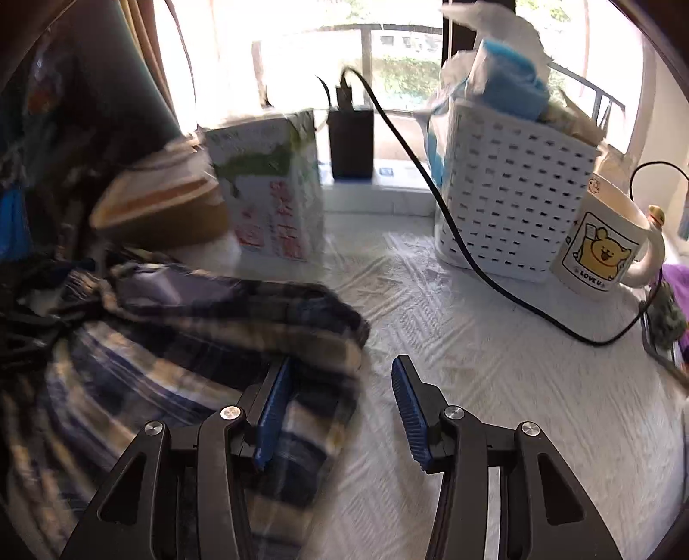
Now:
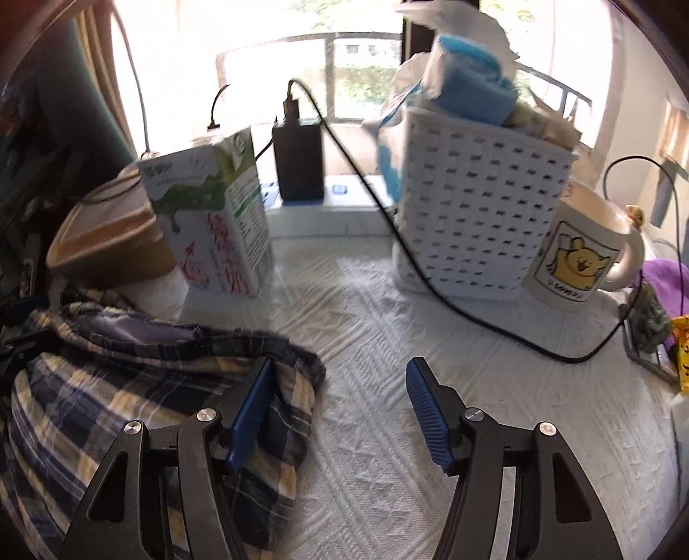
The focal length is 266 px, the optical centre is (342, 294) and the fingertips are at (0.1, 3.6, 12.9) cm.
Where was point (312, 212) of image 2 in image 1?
[362, 190]
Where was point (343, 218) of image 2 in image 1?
[390, 197]
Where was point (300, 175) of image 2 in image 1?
[352, 155]
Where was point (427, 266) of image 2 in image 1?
[468, 242]
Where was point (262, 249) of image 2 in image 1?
[316, 219]
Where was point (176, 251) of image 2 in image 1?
[232, 215]
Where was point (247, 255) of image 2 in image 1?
[305, 222]
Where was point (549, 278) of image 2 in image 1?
[575, 264]
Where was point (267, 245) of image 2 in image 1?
[320, 216]
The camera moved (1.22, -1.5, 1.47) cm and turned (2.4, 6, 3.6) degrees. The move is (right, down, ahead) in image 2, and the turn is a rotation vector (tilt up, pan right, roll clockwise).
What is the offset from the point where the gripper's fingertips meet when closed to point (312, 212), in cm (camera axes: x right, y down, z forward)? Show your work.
Same point in image 1: (362, 190)
Lens distortion: too large to triangulate
Estimated depth ~ 19.8 cm
Right of the camera ~ -2.3 cm
Down from the camera ~ -6.4 cm
Offset = (right, down, depth) - fingertips = (-2.3, -6.4, 19.8) - (0.1, 3.6, 12.9) = (-2.4, -10.0, 6.9) cm
Between the fingers? no
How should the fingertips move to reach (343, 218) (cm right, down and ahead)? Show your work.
Same point in image 1: (390, 197)
Lens distortion: too large to triangulate
Estimated depth ~ 20.1 cm
Right of the camera ~ 0.1 cm
Down from the camera ~ -5.9 cm
Offset = (right, down, depth) - fingertips = (0.1, -5.9, 20.1) - (0.1, 3.6, 12.9) = (0.0, -9.5, 7.2) cm
Between the fingers? no
